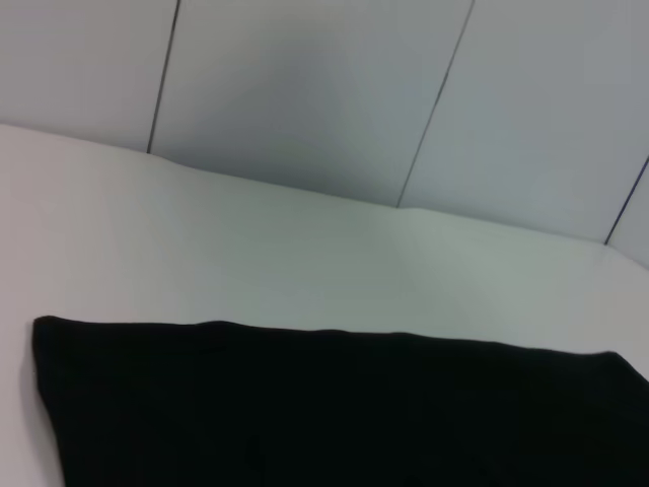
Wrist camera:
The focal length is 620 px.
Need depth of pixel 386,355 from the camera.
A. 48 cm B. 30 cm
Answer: A
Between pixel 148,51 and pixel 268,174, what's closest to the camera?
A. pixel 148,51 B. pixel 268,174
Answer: A
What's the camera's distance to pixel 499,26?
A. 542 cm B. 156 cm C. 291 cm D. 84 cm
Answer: D
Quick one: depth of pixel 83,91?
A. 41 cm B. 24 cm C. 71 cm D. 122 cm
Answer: C
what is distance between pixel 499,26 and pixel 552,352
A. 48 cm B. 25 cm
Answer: A
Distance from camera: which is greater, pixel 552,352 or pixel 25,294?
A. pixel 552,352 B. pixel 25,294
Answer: A
